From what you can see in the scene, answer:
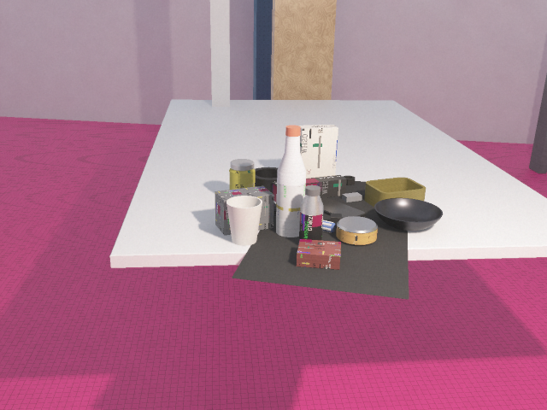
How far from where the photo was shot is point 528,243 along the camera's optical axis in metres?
1.198

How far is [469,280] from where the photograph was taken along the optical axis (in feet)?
7.702

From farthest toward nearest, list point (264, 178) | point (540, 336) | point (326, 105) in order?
point (326, 105)
point (540, 336)
point (264, 178)

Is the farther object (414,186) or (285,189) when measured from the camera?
(414,186)

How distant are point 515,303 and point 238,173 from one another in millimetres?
1394

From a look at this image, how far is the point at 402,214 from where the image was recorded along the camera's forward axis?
1316mm

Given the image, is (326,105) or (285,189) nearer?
(285,189)

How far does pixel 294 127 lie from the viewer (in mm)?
1137

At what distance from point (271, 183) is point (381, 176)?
37.1 cm

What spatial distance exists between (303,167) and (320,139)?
0.904 ft

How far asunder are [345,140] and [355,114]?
0.465 m

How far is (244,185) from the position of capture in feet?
4.431

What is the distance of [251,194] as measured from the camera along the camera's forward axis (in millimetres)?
1212

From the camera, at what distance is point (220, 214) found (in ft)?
3.970

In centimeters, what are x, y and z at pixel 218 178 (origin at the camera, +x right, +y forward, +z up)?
(-15.1, 155.5, 7.1)

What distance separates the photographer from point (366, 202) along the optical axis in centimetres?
140.3

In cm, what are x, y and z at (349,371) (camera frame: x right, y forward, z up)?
(23.9, 177.4, -52.0)
